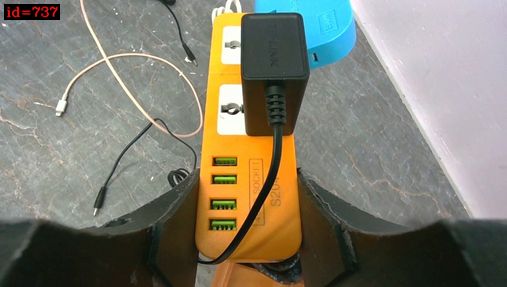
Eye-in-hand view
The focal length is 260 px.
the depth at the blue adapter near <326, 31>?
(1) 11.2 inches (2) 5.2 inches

2

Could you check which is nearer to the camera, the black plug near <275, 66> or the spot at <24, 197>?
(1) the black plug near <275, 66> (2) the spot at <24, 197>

1

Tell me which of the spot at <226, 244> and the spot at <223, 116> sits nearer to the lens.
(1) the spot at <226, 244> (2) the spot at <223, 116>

1

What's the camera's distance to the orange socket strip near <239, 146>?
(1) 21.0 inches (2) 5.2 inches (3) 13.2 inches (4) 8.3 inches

2

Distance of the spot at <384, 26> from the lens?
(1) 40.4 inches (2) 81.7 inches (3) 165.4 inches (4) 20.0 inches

4

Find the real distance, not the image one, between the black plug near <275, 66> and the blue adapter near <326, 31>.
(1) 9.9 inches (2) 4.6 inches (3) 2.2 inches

3

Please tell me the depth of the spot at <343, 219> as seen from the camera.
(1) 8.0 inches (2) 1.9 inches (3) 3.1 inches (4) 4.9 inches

3

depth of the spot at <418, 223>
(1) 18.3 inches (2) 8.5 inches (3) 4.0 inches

1

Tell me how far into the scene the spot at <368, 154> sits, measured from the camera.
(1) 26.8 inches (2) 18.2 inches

2

